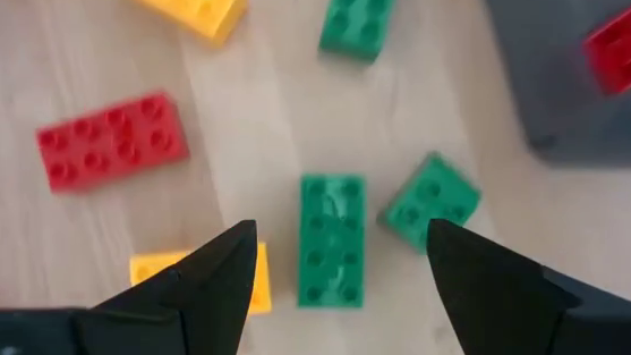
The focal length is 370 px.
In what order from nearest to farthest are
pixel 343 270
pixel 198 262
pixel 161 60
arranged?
pixel 198 262, pixel 343 270, pixel 161 60

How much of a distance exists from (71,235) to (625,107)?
307 mm

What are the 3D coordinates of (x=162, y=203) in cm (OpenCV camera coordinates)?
(-7.9, 1.3, 18.7)

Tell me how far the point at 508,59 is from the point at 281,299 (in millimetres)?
177

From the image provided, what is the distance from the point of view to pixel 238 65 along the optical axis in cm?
19.5

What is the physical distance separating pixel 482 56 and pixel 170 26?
17.2cm

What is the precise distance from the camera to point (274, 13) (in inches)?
7.81

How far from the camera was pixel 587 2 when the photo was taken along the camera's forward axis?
0.21 meters

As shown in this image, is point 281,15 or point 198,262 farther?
point 281,15

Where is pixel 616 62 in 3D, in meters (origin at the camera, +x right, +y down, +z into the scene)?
(0.148, -0.056, 0.183)

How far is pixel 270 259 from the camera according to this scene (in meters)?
0.19

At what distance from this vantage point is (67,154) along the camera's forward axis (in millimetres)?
168

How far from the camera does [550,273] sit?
7.2 cm

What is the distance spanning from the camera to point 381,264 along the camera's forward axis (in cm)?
19.3

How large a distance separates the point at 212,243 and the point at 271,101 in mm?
121

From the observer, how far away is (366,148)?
0.646 feet

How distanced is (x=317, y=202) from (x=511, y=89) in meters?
0.13

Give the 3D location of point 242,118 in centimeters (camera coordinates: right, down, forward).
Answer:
(-3.8, -3.1, 19.3)

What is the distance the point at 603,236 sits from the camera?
0.664ft

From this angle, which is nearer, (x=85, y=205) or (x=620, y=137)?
(x=85, y=205)

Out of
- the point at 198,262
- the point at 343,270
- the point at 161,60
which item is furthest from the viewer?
the point at 161,60

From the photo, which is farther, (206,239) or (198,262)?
(206,239)

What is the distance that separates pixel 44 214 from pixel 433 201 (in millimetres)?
194
